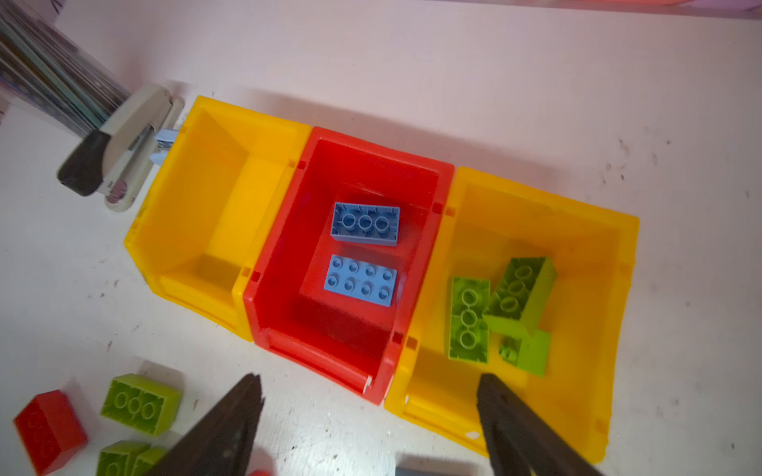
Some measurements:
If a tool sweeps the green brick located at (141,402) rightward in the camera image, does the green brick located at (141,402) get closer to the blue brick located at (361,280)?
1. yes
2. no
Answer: 1. yes
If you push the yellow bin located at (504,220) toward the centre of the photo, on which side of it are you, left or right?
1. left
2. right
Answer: 2. right
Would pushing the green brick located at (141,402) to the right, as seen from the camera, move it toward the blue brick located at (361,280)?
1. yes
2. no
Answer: 1. yes
